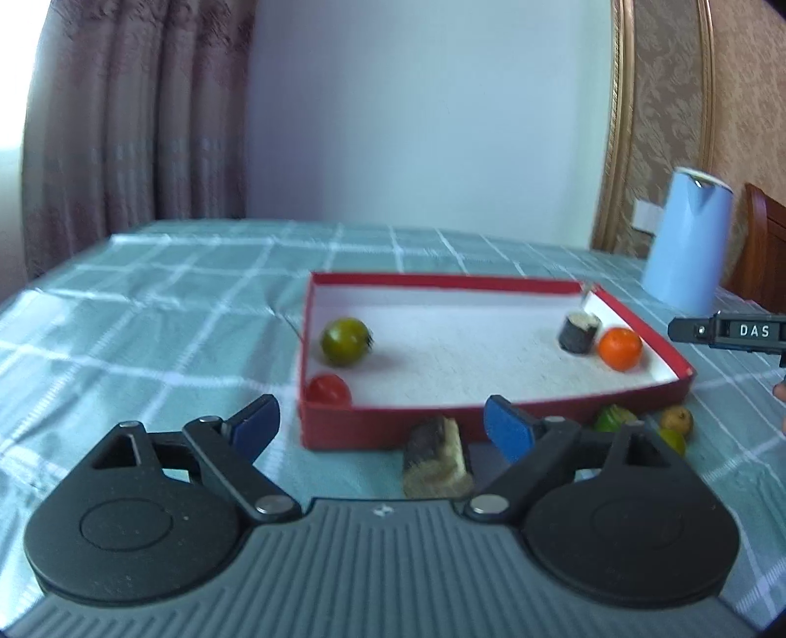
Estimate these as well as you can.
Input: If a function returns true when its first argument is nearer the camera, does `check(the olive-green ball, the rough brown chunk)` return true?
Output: No
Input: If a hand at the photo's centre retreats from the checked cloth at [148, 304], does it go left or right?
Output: Right
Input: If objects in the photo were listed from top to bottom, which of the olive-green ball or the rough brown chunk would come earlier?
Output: The olive-green ball
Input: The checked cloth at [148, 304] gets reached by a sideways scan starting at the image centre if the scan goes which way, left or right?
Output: Left
